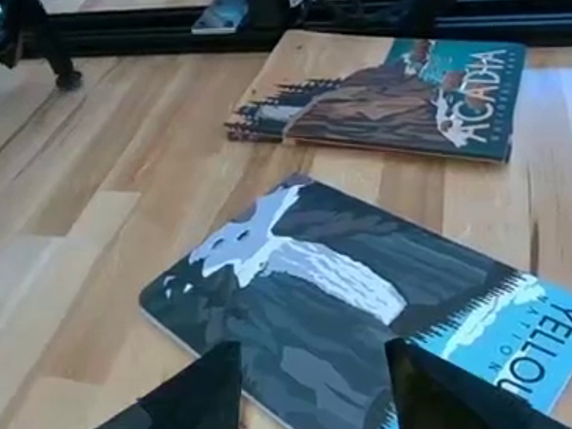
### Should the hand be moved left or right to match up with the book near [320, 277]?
right

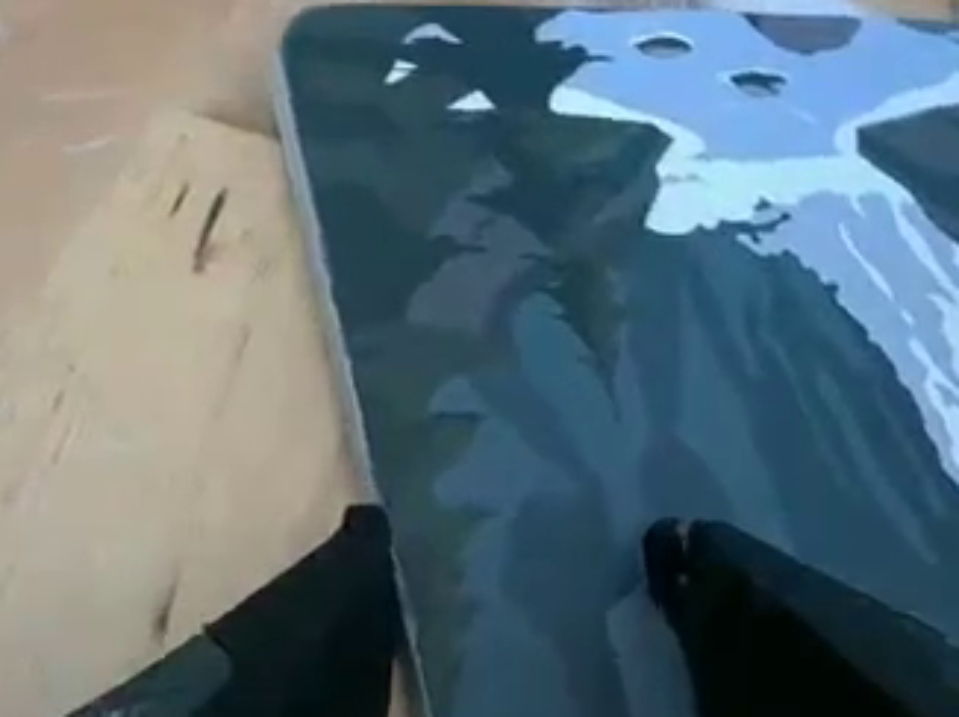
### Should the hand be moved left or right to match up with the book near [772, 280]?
right

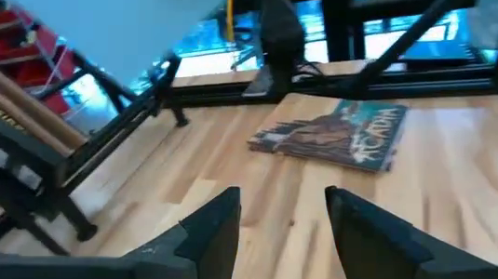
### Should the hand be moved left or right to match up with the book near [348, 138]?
right

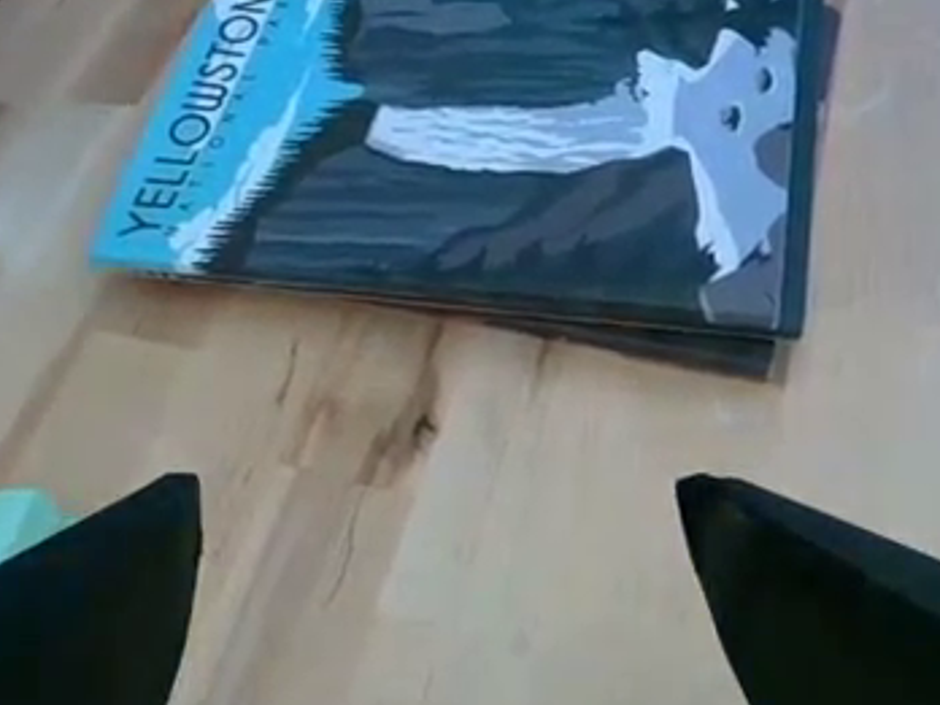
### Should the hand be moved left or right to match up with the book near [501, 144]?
right

